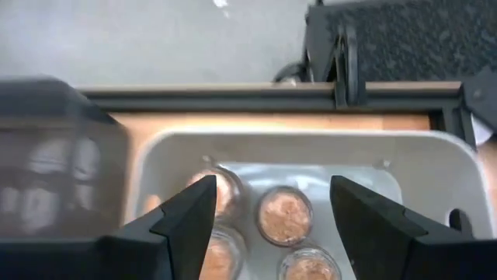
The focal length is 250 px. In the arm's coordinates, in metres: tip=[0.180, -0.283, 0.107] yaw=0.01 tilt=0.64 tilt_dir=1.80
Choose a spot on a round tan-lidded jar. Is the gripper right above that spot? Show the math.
Round tan-lidded jar: pixel (285, 211)
Going straight down, the gripper lands at: (279, 191)
Offset right in the image ≈ 0.003 m
Offset up in the image ≈ -0.013 m
Image right, in the arm's axes = (cos(yaw), sin(yaw)) = (cos(0.01), sin(0.01)) = (1.000, 0.010)
Image up, in the arm's axes = (-sin(yaw), cos(yaw)) = (-0.010, 1.000)
Move = offset right · image right + offset up · image up = 0.003 · (1.000, 0.010) + (-0.013) · (-0.010, 1.000) = (0.003, -0.013) m
Target = tip + move = (0.180, -0.283) + (0.003, -0.013) = (0.183, -0.296) m
Distance to move = √(0.003² + (-0.013)²) = 0.013 m
Lined up (within 0.02 m)? 0.013 < 0.02, so yes
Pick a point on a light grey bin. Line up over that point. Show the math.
Light grey bin: pixel (433, 167)
Going straight down, the gripper lands at: (279, 191)
Offset right in the image ≈ 0.098 m
Offset up in the image ≈ 0.014 m
Image right, in the arm's axes = (cos(yaw), sin(yaw)) = (cos(0.01), sin(0.01)) = (1.000, 0.010)
Image up, in the arm's axes = (-sin(yaw), cos(yaw)) = (-0.010, 1.000)
Move = offset right · image right + offset up · image up = 0.098 · (1.000, 0.010) + 0.014 · (-0.010, 1.000) = (0.098, 0.015) m
Target = tip + move = (0.180, -0.283) + (0.098, 0.015) = (0.278, -0.268) m
Distance to move = √(0.098² + 0.015²) = 0.099 m
Lined up already (within 0.02 m)? 0.099 ≥ 0.02, so no
